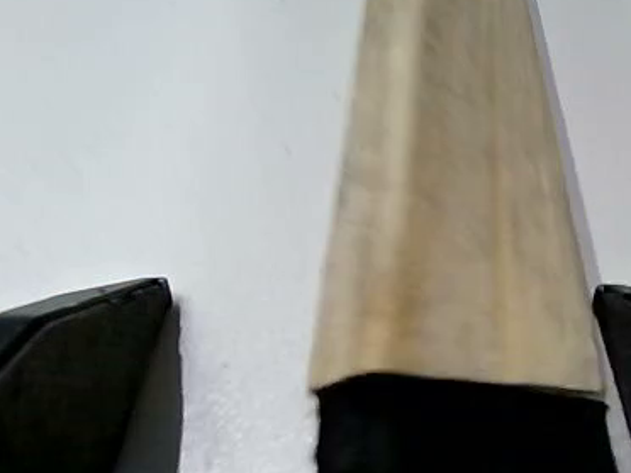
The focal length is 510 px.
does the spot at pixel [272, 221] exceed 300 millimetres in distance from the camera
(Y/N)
N

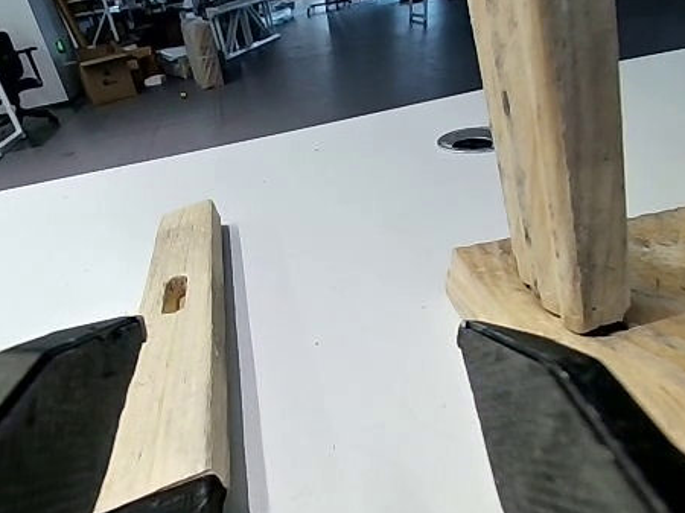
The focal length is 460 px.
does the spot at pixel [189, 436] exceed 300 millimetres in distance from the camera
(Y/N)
N

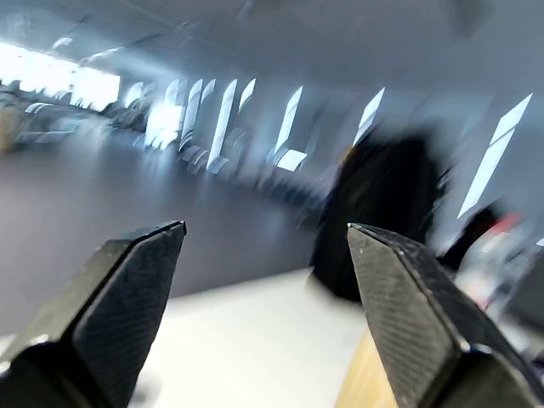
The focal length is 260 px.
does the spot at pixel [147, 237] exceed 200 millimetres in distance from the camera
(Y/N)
N

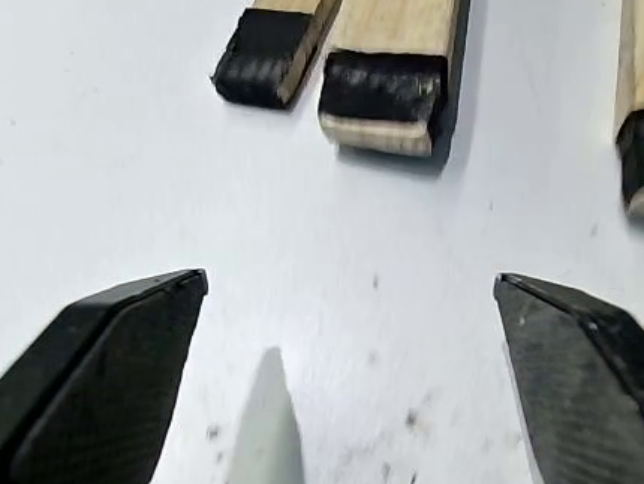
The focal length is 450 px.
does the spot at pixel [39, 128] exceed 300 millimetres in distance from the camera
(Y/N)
N

